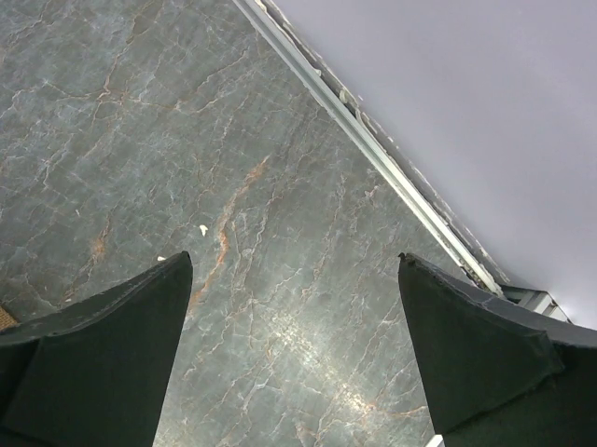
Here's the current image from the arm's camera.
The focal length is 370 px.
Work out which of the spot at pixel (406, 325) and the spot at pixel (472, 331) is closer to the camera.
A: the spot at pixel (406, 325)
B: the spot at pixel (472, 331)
B
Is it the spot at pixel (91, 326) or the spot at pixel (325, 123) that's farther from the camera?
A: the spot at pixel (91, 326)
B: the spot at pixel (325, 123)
B
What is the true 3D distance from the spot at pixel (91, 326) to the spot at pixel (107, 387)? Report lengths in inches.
0.7 inches.
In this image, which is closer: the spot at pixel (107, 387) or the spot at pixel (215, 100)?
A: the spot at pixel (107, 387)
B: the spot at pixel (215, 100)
A
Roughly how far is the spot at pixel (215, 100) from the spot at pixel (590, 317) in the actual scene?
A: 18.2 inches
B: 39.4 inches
A
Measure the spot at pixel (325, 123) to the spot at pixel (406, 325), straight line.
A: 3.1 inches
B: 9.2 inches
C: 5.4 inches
B
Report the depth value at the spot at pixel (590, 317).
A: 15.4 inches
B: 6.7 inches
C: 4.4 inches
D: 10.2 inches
A
